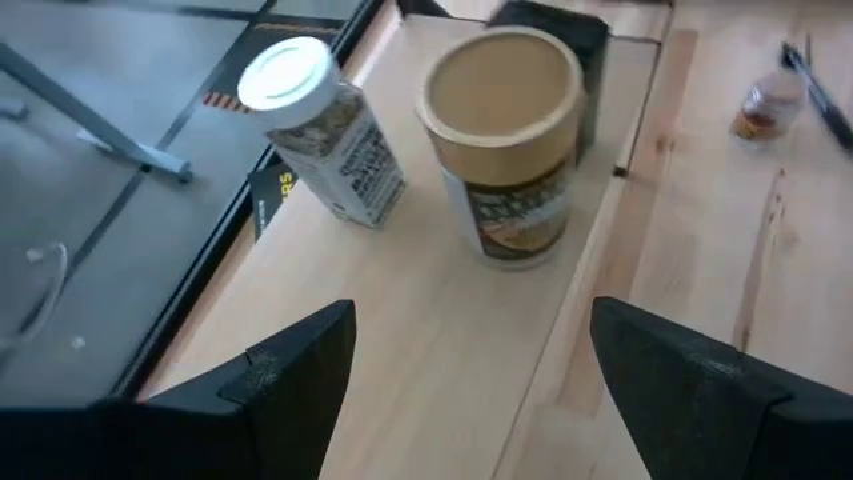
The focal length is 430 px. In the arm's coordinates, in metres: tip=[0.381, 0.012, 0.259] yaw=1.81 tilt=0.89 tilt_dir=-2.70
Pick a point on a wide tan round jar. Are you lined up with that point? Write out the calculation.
Wide tan round jar: at (513, 134)
Where the gripper would land if lowered vertically: (510, 400)
Error right in the image: about 0.017 m
Error up in the image: about 0.065 m
Image right, in the arm's axes = (cos(yaw), sin(yaw)) = (cos(1.81), sin(1.81)) = (-0.237, 0.972)
Image up, in the arm's axes = (-sin(yaw), cos(yaw)) = (-0.972, -0.237)
Move = error right * image right + error up * image up = 0.017 * (-0.237, 0.972) + 0.065 * (-0.972, -0.237) = (-0.067, 0.001) m
New position = tip + move = (0.381, 0.012) + (-0.067, 0.001) = (0.314, 0.013) m
Length of the move = sqrt((-0.067)^2 + 0.001^2) = 0.067 m
Lined up (within 0.02 m)? 0.067 >= 0.02, so no
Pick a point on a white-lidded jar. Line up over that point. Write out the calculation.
White-lidded jar: at (320, 127)
Where the gripper would land if lowered vertically: (510, 400)
Error right in the image: about -0.068 m
Error up in the image: about 0.106 m
Image right, in the arm's axes = (cos(yaw), sin(yaw)) = (cos(1.81), sin(1.81)) = (-0.237, 0.972)
Image up, in the arm's axes = (-sin(yaw), cos(yaw)) = (-0.972, -0.237)
Move = error right * image right + error up * image up = -0.068 * (-0.237, 0.972) + 0.106 * (-0.972, -0.237) = (-0.087, -0.091) m
New position = tip + move = (0.381, 0.012) + (-0.087, -0.091) = (0.294, -0.079) m
Length of the move = sqrt((-0.087)^2 + (-0.091)^2) = 0.126 m
Lined up to begin with (within 0.02 m)? 0.126 >= 0.02, so no
